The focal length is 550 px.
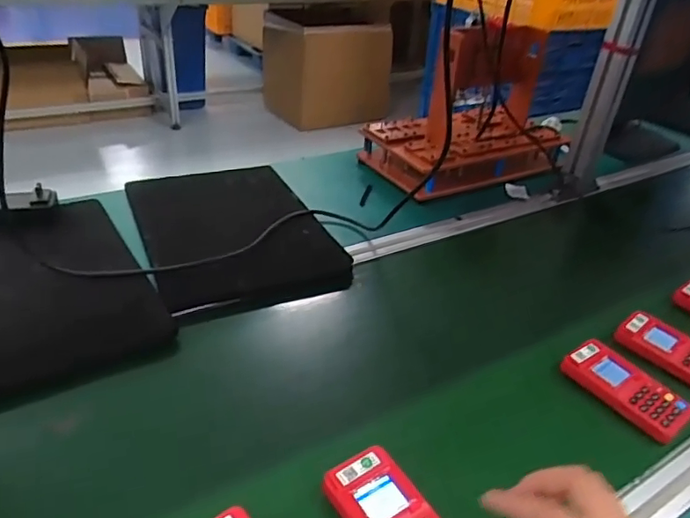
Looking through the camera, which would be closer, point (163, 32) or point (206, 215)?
point (206, 215)

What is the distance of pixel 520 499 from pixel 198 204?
0.652m

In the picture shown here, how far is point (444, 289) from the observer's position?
1.182 meters

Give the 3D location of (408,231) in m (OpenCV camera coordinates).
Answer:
(0.098, -0.043, 0.854)

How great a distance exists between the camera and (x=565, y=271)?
1.116 meters

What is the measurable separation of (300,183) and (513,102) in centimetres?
45.0

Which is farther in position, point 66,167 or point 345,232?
point 66,167

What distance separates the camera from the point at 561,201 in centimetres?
101.7

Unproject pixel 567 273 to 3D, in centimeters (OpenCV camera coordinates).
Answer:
(44.6, 2.9, 111.2)

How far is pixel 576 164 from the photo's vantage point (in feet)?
3.289

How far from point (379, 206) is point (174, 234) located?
1.050ft

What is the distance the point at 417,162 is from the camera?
91.9 cm

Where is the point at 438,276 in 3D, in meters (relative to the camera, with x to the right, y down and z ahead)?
(0.201, 0.037, 1.185)

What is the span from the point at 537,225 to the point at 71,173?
2.144 metres

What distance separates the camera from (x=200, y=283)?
680mm

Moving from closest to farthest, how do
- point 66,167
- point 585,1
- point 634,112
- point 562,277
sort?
point 562,277
point 634,112
point 585,1
point 66,167

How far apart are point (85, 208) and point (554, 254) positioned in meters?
0.851

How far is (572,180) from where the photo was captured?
997mm

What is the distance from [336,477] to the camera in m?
0.455

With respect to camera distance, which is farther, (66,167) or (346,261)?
(66,167)

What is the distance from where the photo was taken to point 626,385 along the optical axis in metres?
0.586

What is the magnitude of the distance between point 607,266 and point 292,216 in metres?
0.624

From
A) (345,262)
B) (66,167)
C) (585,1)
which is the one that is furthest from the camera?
(66,167)
